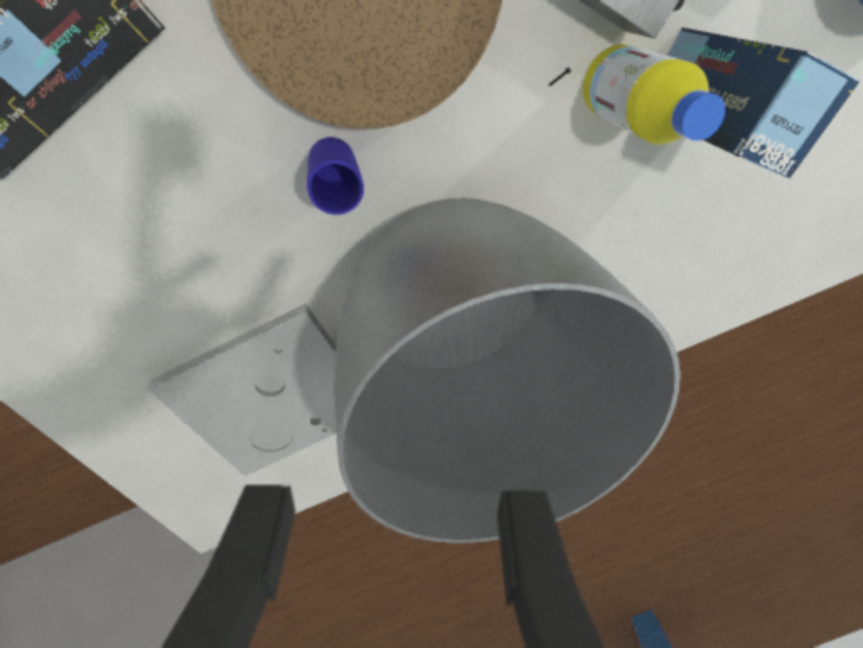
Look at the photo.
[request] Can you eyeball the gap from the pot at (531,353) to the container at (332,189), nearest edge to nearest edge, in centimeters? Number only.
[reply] 4
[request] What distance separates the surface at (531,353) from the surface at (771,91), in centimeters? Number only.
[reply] 31
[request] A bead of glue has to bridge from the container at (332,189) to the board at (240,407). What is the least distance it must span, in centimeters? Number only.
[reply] 12
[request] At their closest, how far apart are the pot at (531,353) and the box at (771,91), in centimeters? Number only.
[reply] 11
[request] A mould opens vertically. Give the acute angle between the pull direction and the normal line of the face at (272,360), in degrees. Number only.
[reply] 2
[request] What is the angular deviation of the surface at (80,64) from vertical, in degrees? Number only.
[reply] 90
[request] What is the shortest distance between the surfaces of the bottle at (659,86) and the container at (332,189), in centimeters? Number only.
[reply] 20
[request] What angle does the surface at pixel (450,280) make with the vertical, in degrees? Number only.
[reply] 1
